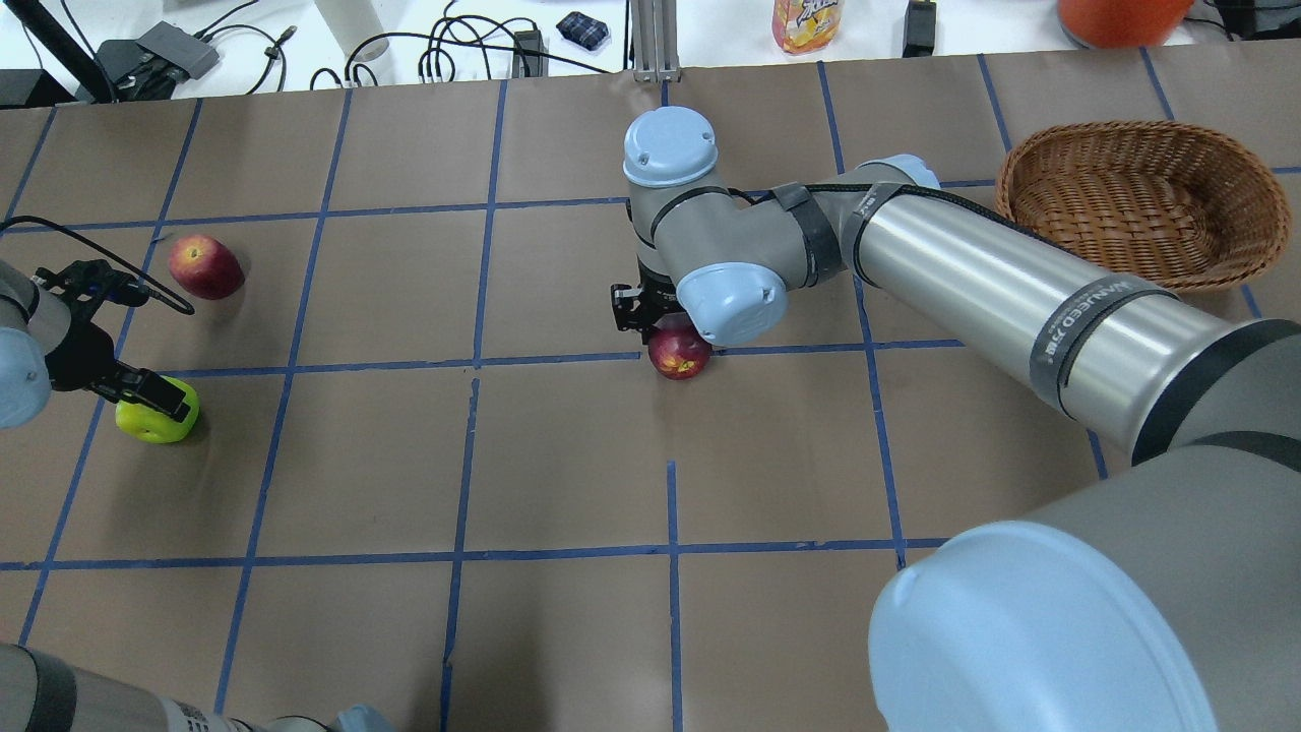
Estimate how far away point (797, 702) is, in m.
0.715
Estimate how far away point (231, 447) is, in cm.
86.5
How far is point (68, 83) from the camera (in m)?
1.224
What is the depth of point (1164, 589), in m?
0.203
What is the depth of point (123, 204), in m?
1.038
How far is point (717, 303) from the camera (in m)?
0.525
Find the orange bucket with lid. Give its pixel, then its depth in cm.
(1099, 23), 110.5 cm
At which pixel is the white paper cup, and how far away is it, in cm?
(353, 22), 116.7 cm
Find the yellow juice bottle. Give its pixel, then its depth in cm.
(799, 26), 114.6 cm
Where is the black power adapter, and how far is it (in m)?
(919, 39), 1.154 m
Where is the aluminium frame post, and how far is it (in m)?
(656, 55), 1.026 m
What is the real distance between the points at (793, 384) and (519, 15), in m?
0.856
